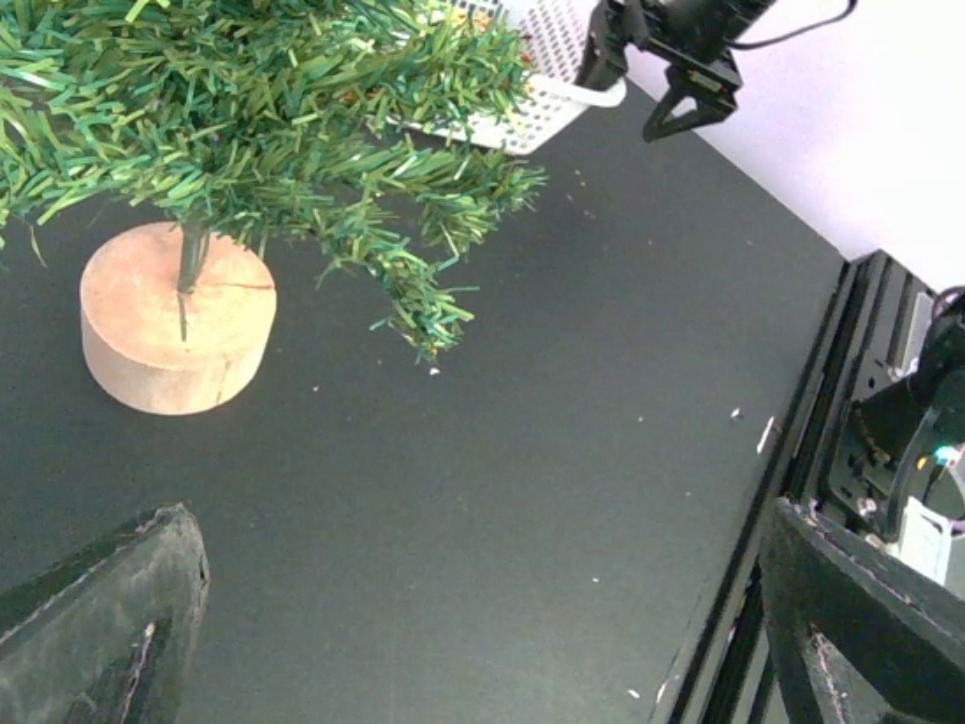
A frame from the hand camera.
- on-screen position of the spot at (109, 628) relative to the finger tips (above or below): below
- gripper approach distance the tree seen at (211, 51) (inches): 6.1
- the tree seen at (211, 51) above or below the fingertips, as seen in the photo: above
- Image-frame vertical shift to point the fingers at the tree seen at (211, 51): up
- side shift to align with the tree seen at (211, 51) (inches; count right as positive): -3.4
